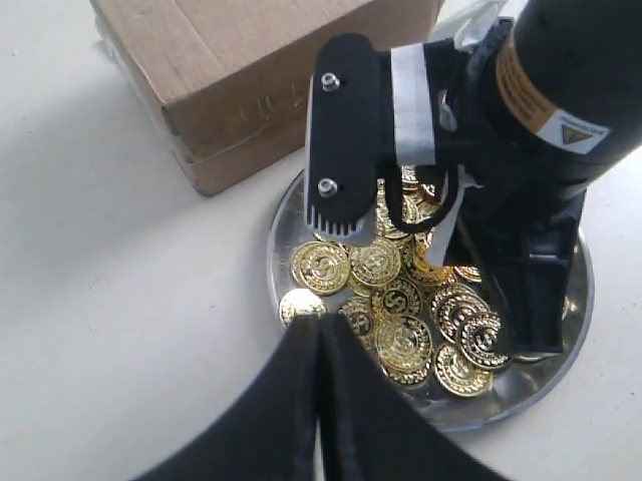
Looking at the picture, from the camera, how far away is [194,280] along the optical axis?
1.075 feet

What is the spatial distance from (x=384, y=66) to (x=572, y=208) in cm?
9.1

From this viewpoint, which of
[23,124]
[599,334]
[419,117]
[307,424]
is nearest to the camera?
[307,424]

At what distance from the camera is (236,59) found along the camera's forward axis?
0.880ft

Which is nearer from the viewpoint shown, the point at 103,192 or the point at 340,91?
the point at 340,91

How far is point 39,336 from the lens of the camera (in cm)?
31.6

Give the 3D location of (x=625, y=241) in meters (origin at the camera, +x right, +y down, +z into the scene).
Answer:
(0.201, 0.015, 0.328)

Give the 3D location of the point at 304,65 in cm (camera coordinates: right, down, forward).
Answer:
(-0.9, -9.0, 29.2)

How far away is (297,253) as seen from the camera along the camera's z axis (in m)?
0.33

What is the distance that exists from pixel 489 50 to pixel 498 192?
5.0 centimetres

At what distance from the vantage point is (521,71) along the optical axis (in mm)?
146

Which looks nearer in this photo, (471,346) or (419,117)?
(419,117)

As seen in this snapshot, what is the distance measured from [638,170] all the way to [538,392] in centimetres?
18.0

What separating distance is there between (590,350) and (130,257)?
297 mm

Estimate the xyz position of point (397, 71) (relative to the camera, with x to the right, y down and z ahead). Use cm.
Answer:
(3.0, -5.5, 18.6)

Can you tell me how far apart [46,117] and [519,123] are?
1.191 ft

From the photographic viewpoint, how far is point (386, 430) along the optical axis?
70 millimetres

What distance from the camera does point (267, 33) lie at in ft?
0.90

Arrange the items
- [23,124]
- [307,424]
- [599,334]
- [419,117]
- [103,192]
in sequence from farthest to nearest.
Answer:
[23,124] → [103,192] → [599,334] → [419,117] → [307,424]

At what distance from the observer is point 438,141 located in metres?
0.17

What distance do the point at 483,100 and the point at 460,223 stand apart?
0.06 m

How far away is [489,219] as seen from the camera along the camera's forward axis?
0.20 m

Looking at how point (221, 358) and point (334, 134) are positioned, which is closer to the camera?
point (334, 134)
